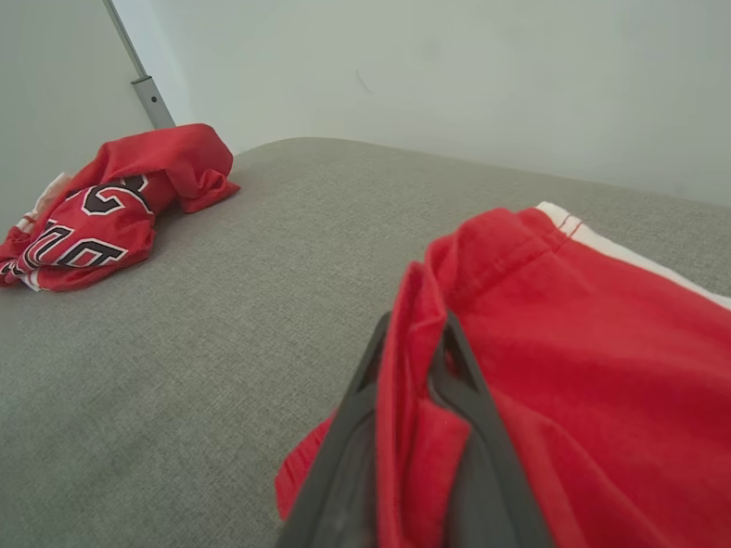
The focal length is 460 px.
1. Which is at less depth: pixel <18, 30> or pixel <663, 390>?
(1) pixel <663, 390>
(2) pixel <18, 30>
1
2. Tell me by how much pixel <237, 180> is farther from the camera than pixel <287, 396>.
(1) 13.2 centimeters
(2) 45.3 centimeters
(3) 24.4 centimeters
3
3. Not the pixel distance, the real one: how far is pixel <287, 396> from pixel <432, 141>?
(1) 50.5 centimeters
(2) 33.2 centimeters
1
4. Please determine how far apart pixel <18, 30> and pixel <255, 499> are.
(1) 189.8 centimeters
(2) 101.4 centimeters
2
5. What depth would a depth sensor at the camera report for pixel <179, 301>?
(1) 70.0 centimeters
(2) 31.2 centimeters
(3) 46.7 centimeters
2
6. Work out how far pixel <255, 499> is from the camera's viewpoint.
(1) 39.2 centimeters
(2) 18.3 centimeters
(3) 84.1 centimeters
2
